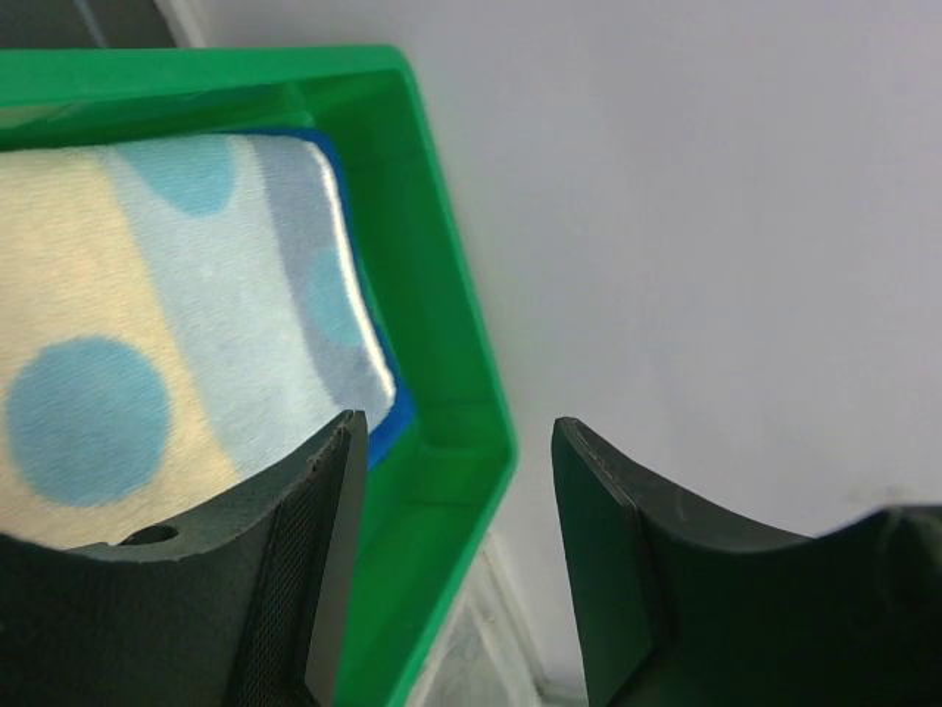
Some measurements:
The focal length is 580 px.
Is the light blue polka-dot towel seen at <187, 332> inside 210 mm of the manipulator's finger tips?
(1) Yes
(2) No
1
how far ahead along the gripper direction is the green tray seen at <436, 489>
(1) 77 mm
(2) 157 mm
1
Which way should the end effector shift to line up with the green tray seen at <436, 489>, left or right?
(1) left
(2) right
1
